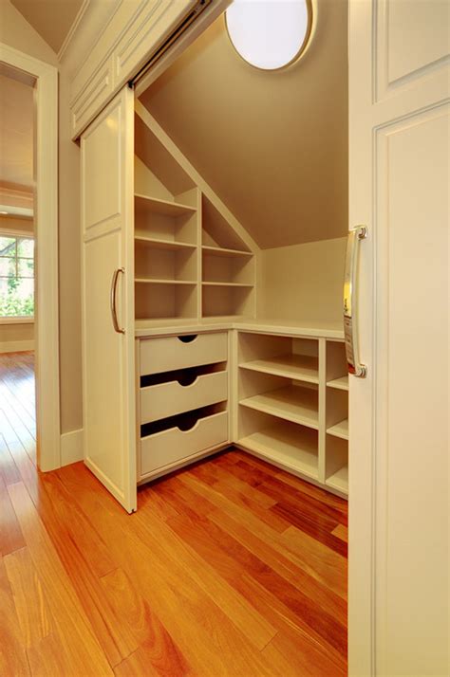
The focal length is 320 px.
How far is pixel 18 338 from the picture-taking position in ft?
19.3

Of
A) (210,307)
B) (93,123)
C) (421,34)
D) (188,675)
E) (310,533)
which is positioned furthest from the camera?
(210,307)

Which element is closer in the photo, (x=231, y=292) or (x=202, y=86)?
(x=202, y=86)

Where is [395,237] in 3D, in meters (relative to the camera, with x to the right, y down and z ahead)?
(0.30, -0.18, 0.56)

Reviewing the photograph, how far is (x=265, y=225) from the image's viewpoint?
2182 millimetres

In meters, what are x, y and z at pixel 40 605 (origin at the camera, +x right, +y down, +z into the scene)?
(-0.57, 0.82, 0.97)

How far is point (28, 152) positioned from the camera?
3.75m

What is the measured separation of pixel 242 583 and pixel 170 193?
7.23 ft

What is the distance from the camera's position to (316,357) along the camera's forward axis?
2.13m

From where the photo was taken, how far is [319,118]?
4.71ft

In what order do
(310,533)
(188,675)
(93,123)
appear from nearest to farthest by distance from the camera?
1. (188,675)
2. (310,533)
3. (93,123)

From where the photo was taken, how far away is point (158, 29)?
1.05 m

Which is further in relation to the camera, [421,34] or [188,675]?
[188,675]

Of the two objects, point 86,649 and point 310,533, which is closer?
point 86,649

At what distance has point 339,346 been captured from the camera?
5.10 feet

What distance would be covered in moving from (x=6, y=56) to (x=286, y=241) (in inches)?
70.9

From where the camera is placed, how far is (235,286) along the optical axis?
2566 mm

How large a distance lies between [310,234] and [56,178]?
153cm

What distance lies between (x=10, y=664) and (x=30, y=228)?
666 centimetres

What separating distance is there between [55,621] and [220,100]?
7.20 ft

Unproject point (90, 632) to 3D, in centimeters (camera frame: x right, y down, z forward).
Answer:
(-38, 83, 89)

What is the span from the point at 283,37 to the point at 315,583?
2.06 metres

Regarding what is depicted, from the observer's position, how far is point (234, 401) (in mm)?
1938
